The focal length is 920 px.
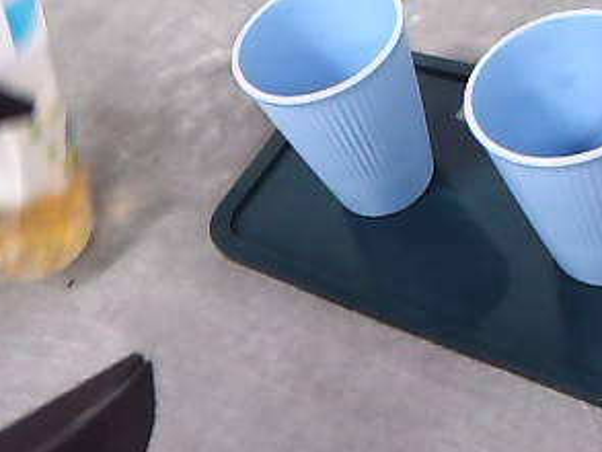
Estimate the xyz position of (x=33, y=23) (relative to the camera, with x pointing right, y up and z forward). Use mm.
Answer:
(-125, 97, 459)

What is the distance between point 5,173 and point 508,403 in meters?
0.27

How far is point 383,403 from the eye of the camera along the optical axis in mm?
428

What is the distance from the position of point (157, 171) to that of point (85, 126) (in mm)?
81

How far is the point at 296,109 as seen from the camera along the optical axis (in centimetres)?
41.7

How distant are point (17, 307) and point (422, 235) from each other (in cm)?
23.7

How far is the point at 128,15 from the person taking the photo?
2.260 ft

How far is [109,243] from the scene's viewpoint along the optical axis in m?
0.56

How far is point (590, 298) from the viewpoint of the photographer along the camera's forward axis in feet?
1.35

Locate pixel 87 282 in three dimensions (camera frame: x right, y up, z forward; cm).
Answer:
(-11.7, -3.1, 54.6)

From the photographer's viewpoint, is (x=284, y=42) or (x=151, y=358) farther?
(x=151, y=358)

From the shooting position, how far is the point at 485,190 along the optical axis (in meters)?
0.47

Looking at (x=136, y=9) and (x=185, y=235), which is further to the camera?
(x=136, y=9)

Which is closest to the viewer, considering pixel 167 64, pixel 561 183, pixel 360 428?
pixel 561 183

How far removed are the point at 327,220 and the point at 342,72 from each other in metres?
0.08

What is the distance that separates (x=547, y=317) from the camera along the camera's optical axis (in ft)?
1.36

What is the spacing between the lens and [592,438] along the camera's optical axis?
1.249 ft

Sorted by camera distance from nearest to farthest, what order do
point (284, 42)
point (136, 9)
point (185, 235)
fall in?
point (284, 42), point (185, 235), point (136, 9)

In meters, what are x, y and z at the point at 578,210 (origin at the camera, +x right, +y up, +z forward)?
(0.109, 0.006, 0.357)

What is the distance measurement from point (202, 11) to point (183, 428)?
1.030 ft

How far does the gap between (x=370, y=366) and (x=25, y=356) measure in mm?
199

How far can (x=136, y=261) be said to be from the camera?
0.54 metres

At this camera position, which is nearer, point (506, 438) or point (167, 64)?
point (506, 438)
